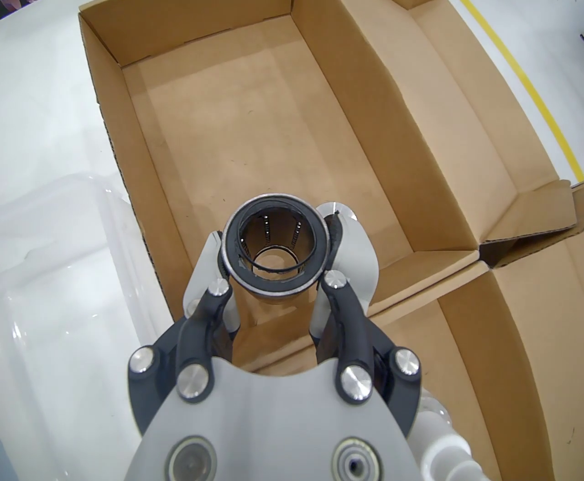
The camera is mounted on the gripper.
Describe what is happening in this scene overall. A grey and black two-fingered gripper is holding a hollow cylindrical part with a dark interior and a metallic rim. Below it are open brown boxes, with a clear plastic container to the left on a white surface. The box directly beneath the part looks mostly empty, and a white object is partly visible at the lower right.
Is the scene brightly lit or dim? Brightly lit
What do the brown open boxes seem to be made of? They seem to be made of cardboard.
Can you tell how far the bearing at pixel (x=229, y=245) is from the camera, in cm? 11.0 cm
